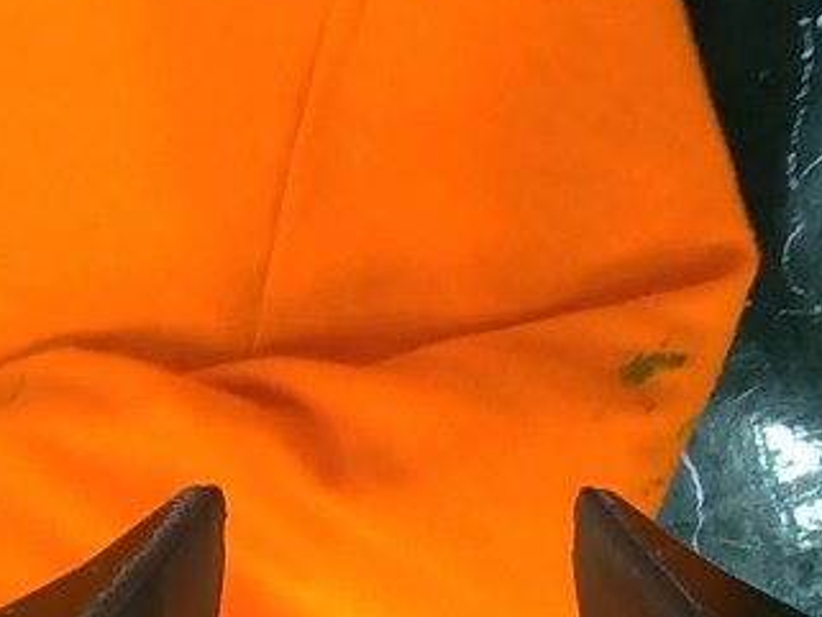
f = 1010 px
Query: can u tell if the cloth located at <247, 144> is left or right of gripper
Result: left
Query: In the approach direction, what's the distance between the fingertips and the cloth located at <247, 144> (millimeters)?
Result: 93 millimeters
